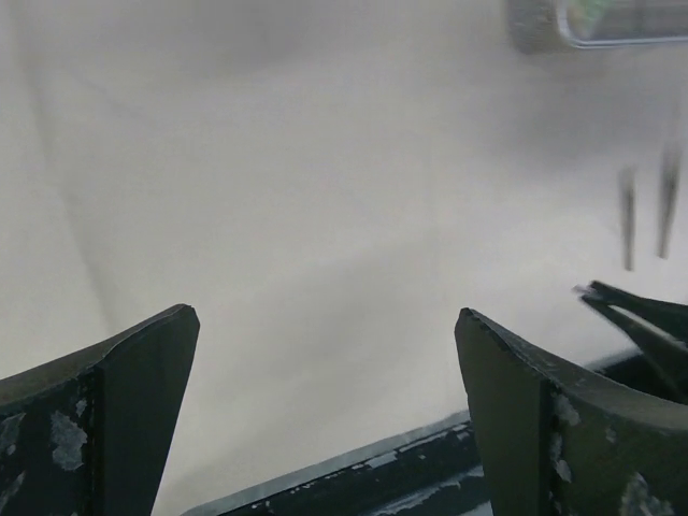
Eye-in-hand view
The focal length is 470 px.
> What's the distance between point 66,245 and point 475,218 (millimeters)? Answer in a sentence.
That's roughly 342mm.
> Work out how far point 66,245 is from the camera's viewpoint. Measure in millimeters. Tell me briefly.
Roughly 325mm.
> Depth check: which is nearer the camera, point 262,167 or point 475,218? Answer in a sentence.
That would be point 262,167.
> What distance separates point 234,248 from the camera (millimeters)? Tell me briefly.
Around 368mm.
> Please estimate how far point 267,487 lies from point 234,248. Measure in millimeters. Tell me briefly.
roughly 233mm
